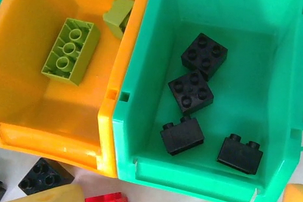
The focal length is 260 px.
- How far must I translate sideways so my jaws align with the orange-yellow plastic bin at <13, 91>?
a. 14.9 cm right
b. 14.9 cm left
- b. 14.9 cm left
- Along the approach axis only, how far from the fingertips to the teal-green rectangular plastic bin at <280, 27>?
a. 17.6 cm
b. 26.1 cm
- a. 17.6 cm
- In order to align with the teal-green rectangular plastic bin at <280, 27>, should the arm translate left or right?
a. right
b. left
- a. right
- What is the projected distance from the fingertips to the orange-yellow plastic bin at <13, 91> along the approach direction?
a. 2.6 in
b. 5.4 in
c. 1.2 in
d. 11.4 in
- b. 5.4 in
